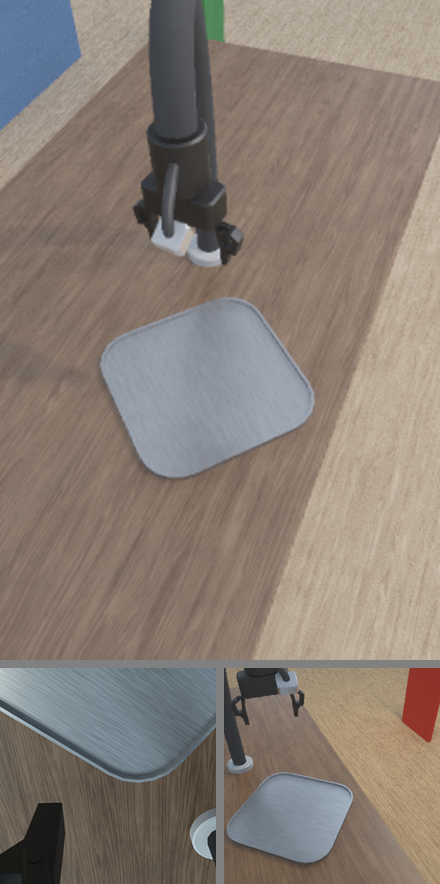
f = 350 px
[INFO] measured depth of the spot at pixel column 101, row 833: 53.3 cm.
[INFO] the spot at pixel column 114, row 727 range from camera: 43.5 cm.
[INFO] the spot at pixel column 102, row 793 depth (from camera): 49.2 cm.
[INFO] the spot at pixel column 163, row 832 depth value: 53.4 cm.
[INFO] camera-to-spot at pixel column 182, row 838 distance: 54.1 cm.
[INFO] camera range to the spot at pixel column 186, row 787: 48.9 cm.
